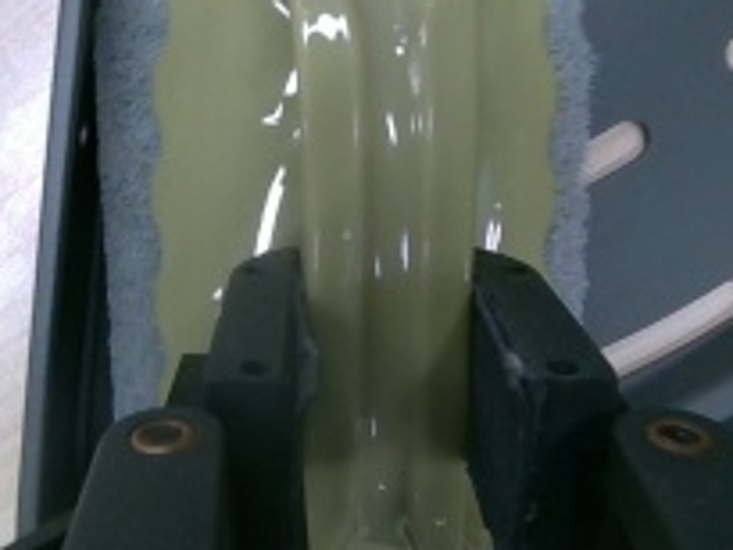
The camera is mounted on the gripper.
- What's the spatial distance between the green scrubber near x=352, y=176 and the spot at x=516, y=387, in meters?
= 0.031
- Compare the spot at x=55, y=369 with the green scrubber near x=352, y=176: which one is closer to the camera?
= green scrubber near x=352, y=176
- Would you say the spot at x=76, y=526 or the spot at x=516, y=387 is farther from the camera?
= spot at x=516, y=387
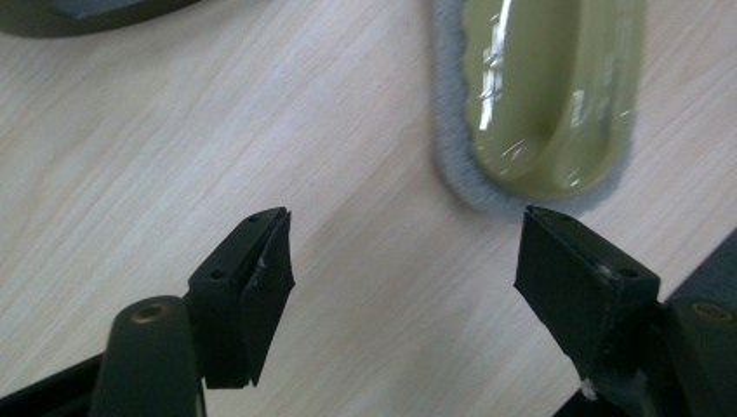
- What's the spatial distance between the brush near x=544, y=96 and the spot at x=89, y=169, in meters?
= 0.180
- Compare the brush near x=544, y=96 with the spot at x=245, y=150: which one is closer to the camera?
= brush near x=544, y=96
- Would you say the spot at x=492, y=270 or the spot at x=645, y=311 is farther from the camera?
= spot at x=492, y=270
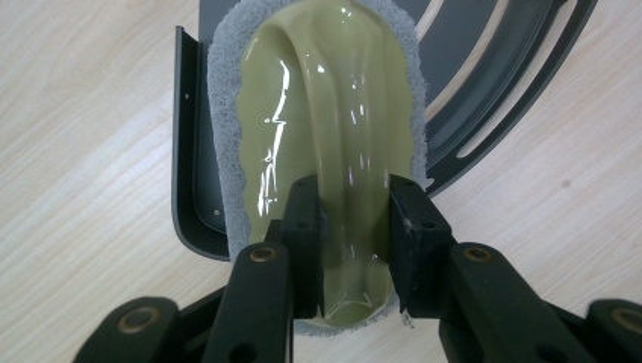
- What's the spatial distance between the pale wooden table near x=84, y=152 and the dark grey corner shelf near x=190, y=173, in meters?
= 0.071
- Compare the olive-green scrubbing brush near x=326, y=129 with the pale wooden table near x=84, y=152: which one is closer to the camera?
= olive-green scrubbing brush
- Would you say the spot at x=359, y=129 or the spot at x=99, y=82 is farther from the camera?
= spot at x=99, y=82
